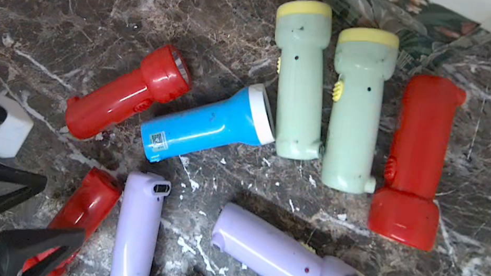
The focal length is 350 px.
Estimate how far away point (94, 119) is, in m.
0.33
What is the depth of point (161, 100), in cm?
31.9
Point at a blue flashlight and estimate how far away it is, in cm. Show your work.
Pixel: (203, 124)
Edges: (140, 133), (269, 113)
Span in the image = sqrt((269 - 140)^2 + (133 - 113)^2) = 131 px
True span: about 11.6 cm
Distance = focal length * true span / span in the image = 350 * 11.6 / 131 = 31.0 cm
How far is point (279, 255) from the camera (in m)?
0.28
